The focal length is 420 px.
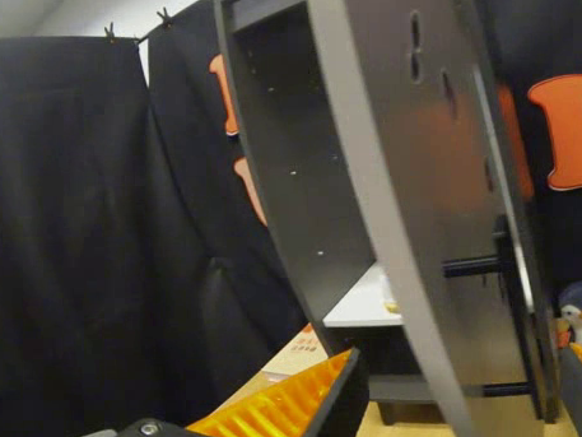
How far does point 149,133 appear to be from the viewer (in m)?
1.241

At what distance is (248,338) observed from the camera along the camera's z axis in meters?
1.205

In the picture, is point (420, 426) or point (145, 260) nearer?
point (420, 426)

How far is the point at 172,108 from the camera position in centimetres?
121.0

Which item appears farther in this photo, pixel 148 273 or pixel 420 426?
pixel 148 273

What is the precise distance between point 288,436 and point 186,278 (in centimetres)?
117.0

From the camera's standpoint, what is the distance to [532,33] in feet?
2.305

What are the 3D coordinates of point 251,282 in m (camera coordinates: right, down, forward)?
(-0.122, 0.204, 1.190)

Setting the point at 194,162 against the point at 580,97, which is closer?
the point at 580,97

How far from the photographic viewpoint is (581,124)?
0.689 metres

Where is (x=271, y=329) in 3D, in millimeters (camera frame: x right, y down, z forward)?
(-76, 366, 1202)

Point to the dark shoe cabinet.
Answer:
(298, 179)

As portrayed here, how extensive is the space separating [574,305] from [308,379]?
2.080ft

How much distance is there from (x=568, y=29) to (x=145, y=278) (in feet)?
4.308

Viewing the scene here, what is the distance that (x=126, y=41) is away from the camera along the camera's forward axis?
47.69 inches

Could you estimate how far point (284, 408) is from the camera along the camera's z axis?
0.391 ft

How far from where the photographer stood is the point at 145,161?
48.51 inches

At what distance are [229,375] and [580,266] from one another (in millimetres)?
1049
